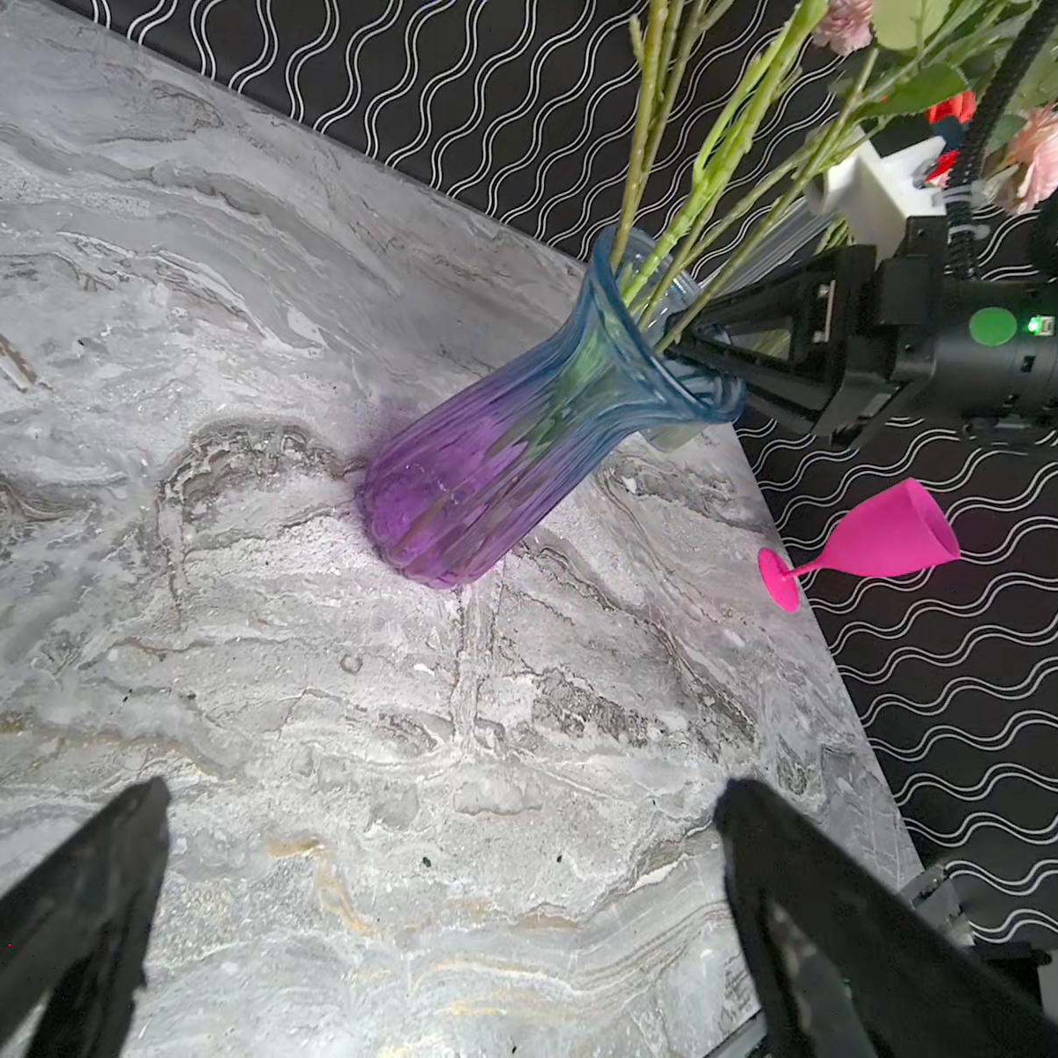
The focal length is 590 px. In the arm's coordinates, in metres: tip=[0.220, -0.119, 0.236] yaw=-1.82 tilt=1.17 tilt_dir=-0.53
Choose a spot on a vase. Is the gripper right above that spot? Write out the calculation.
Vase: at (532, 439)
Where the gripper would land: (142, 906)
Error right in the picture ≈ 0.116 m
Error up in the picture ≈ 0.195 m
Picture right, in the arm's axes = (cos(yaw), sin(yaw)) = (cos(-1.82), sin(-1.82)) = (-0.247, -0.969)
Picture up, in the arm's axes = (-sin(yaw), cos(yaw)) = (0.969, -0.247)
Move = error right × picture right + error up × picture up = 0.116 × (-0.247, -0.969) + 0.195 × (0.969, -0.247) = (0.160, -0.161) m
New position = tip + move = (0.220, -0.119) + (0.160, -0.161) = (0.380, -0.280) m
Distance to move = √(0.160² + (-0.161)²) = 0.227 m
Lined up (within 0.02 m)? 0.227 ≥ 0.02, so no
